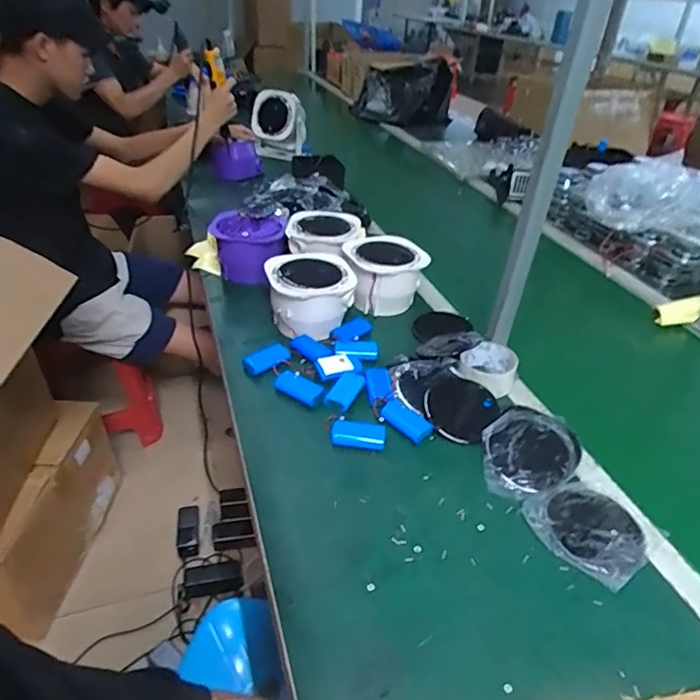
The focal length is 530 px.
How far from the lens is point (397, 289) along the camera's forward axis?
0.938 meters

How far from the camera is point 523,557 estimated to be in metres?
0.559

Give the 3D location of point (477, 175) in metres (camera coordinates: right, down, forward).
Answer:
(0.410, -0.560, 1.691)

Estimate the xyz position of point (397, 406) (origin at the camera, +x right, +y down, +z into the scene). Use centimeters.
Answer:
(6.5, 7.8, 72.1)

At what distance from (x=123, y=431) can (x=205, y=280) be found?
91.1 centimetres

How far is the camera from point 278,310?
84.3cm

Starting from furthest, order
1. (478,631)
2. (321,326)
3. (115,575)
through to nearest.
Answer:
(115,575)
(321,326)
(478,631)

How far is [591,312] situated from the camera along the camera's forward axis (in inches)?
52.07

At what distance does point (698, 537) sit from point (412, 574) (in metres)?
0.691

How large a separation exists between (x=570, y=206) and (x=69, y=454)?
4.554 feet

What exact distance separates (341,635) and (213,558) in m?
0.978

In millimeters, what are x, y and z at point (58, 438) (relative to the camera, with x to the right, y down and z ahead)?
(-694, 209, 1251)

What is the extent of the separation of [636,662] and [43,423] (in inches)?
45.83

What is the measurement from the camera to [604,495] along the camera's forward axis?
0.625 meters

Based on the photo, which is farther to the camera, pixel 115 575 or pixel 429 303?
pixel 115 575

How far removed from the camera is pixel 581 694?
0.452m

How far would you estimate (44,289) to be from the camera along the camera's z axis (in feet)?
3.416

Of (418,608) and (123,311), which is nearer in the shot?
(418,608)

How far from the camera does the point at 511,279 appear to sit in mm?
772

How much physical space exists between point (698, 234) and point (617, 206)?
168 mm

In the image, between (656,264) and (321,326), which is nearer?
(321,326)

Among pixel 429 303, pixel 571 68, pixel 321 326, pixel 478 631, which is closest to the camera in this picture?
pixel 478 631

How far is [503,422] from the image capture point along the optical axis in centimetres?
70.0
